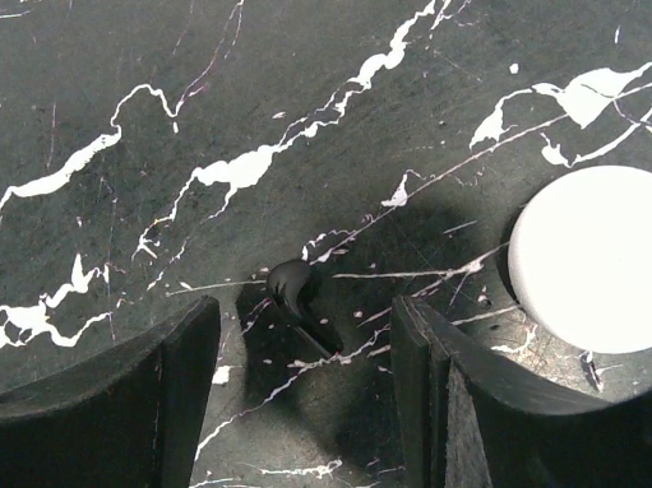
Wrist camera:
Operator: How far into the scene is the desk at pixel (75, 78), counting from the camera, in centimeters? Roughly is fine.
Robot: ~18 centimeters.
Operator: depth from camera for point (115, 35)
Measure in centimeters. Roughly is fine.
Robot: ~18 centimeters.
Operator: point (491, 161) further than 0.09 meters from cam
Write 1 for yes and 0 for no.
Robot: 1
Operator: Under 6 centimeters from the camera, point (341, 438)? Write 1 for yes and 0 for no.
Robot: 0
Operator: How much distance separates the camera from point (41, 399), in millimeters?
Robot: ~70 millimeters.
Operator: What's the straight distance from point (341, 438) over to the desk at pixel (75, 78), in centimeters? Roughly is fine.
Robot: ~16 centimeters.
